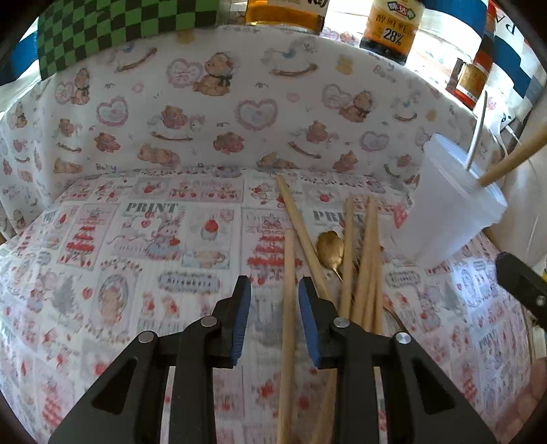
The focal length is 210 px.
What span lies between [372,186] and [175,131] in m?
0.225

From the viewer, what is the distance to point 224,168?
8.25 inches

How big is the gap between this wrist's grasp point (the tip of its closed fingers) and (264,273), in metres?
0.016

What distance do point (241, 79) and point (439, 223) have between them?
7.65 inches

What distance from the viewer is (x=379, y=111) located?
0.168 meters

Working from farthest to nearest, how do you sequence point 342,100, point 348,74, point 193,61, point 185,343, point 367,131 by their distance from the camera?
point 367,131 → point 342,100 → point 348,74 → point 193,61 → point 185,343

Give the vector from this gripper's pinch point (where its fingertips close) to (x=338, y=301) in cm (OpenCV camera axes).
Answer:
(4.7, 1.7, 0.7)

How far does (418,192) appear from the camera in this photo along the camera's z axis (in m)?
0.142

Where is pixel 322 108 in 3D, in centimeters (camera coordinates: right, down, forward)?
(4.6, -10.9, 16.5)

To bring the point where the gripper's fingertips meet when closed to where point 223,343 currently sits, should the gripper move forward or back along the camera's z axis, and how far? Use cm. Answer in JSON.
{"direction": "back", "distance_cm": 6.0}

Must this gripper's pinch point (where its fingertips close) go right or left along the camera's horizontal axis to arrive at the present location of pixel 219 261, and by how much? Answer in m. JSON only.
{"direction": "left", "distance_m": 0.037}

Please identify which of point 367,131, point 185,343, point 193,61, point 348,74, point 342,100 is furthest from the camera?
point 367,131

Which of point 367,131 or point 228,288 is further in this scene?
point 367,131

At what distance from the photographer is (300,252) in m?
0.160

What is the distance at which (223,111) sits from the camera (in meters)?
0.155

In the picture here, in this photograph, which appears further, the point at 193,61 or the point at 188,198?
the point at 188,198

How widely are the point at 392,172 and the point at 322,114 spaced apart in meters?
0.135

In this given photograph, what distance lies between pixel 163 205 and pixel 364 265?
0.177 metres

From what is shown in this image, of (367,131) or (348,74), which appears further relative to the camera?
(367,131)

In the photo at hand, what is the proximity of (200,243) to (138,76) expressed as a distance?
150mm

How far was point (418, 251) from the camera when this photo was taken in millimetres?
156

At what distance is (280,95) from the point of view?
15.2 centimetres

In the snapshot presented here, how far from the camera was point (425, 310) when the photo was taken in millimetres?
137

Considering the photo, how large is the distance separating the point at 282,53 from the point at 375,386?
20.1 centimetres

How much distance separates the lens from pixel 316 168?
0.225 metres

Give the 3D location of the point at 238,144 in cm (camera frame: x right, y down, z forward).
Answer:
(-3.2, -8.0, 18.7)

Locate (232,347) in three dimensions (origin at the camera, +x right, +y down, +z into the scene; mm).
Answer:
(-15, 45, 69)
